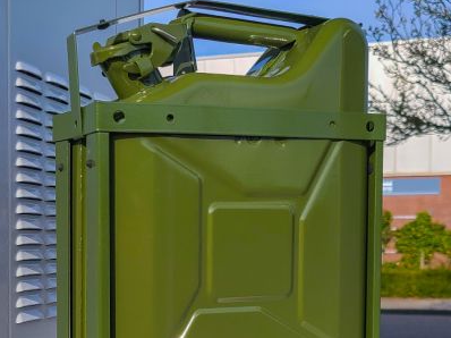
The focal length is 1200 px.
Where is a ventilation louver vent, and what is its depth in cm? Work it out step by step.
Location: (36, 188)
Endpoints: (32, 320), (39, 68)
Size in the image = √((39 − 32)² + (320 − 68)²) = 252 px
Physical size ≈ 28.8 cm
Distance = focal length × physical size ÷ size in the image = 1200 × 28.8 ÷ 252 = 137.1 cm
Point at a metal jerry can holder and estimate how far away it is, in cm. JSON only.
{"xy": [220, 239], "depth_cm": 116.0}
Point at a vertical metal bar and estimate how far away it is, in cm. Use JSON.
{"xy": [103, 285], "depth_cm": 112.2}
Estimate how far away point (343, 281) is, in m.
1.218
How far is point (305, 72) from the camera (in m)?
1.190
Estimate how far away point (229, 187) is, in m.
1.162
